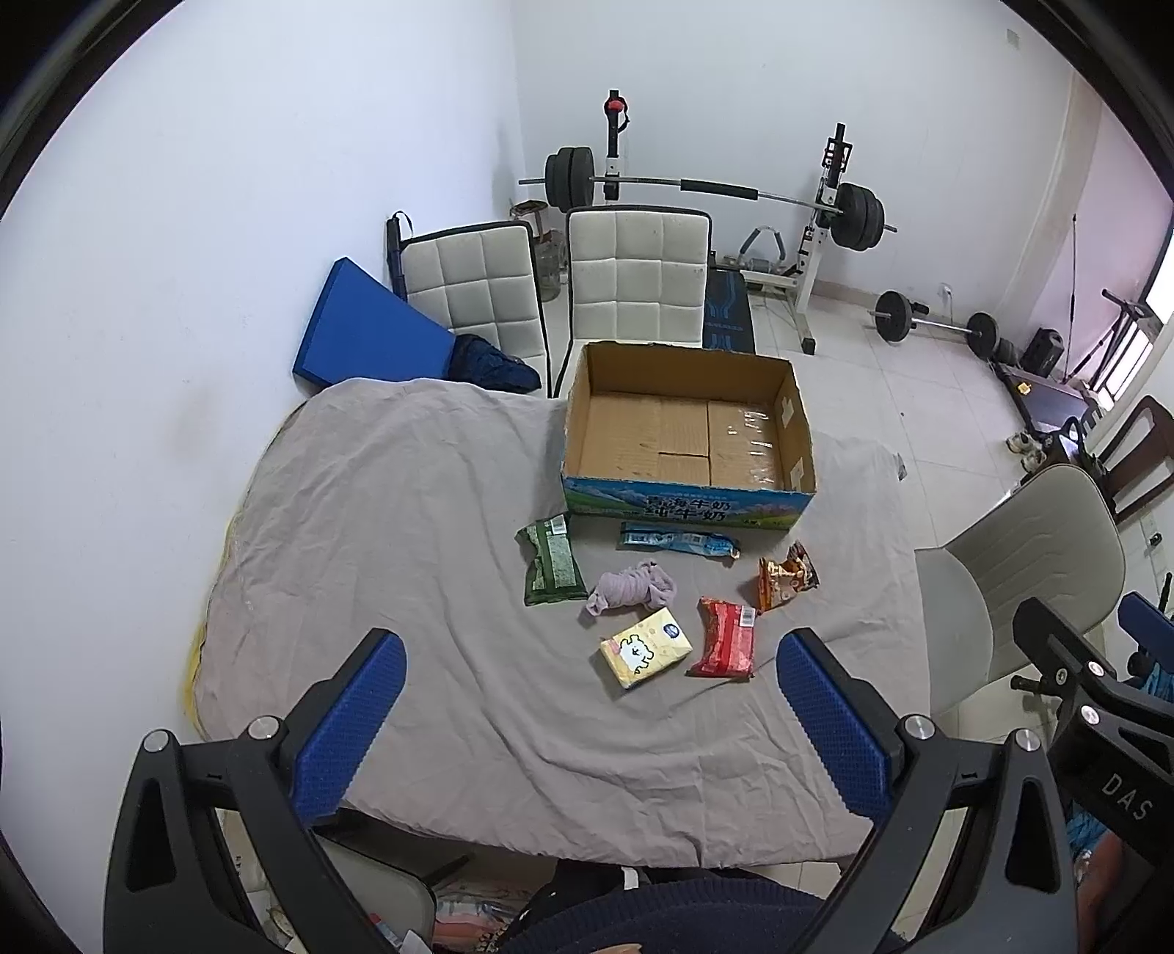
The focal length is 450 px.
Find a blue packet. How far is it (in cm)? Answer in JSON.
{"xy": [678, 541], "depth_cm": 60.4}
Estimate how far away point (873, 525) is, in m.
0.607
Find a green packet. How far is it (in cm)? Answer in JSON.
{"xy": [551, 561], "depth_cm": 57.4}
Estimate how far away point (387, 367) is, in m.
0.950
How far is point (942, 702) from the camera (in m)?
0.684
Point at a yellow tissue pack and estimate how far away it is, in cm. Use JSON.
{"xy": [646, 646], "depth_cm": 49.7}
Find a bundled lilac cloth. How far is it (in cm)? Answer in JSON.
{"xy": [632, 587], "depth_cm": 54.2}
